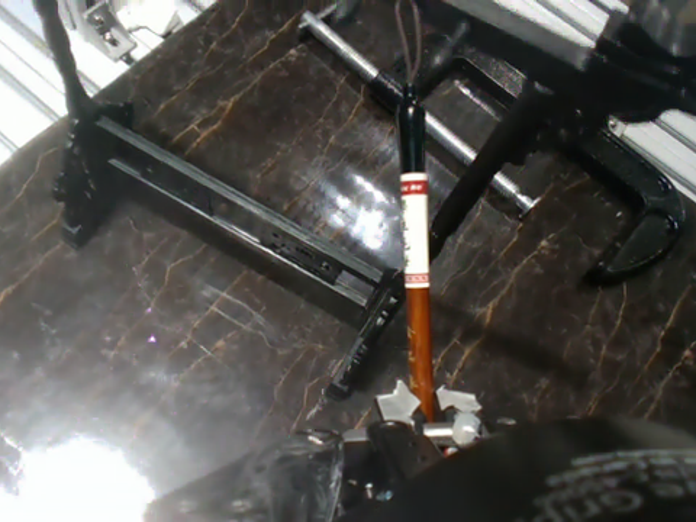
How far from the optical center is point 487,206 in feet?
1.969

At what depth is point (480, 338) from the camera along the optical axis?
1.795 feet

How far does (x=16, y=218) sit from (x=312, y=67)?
301 millimetres

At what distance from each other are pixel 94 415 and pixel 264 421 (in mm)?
124

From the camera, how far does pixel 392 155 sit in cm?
60.6

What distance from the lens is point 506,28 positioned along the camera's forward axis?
0.215 metres

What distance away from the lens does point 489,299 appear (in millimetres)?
563

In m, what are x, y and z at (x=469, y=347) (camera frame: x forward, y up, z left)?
(0.542, -0.070, -0.099)

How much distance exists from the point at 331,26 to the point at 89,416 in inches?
16.82

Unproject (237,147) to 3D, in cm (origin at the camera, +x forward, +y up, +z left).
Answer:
(58.3, 10.2, 9.9)

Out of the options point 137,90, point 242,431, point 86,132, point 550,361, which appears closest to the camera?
point 86,132

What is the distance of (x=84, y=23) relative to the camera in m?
0.588

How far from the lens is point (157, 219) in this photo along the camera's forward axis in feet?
1.775

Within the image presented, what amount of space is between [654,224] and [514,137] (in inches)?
16.17

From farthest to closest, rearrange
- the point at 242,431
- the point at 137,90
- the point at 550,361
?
the point at 137,90 → the point at 550,361 → the point at 242,431

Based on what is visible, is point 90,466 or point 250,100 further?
point 250,100

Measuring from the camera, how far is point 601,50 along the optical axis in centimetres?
20.6

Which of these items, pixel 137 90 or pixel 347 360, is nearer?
pixel 347 360

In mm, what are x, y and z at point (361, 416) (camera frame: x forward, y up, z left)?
(505, -120, -10)

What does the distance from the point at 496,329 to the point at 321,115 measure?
250 mm

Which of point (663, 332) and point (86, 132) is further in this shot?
point (663, 332)

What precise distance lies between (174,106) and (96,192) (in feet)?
0.430

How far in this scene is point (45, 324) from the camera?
0.491 meters
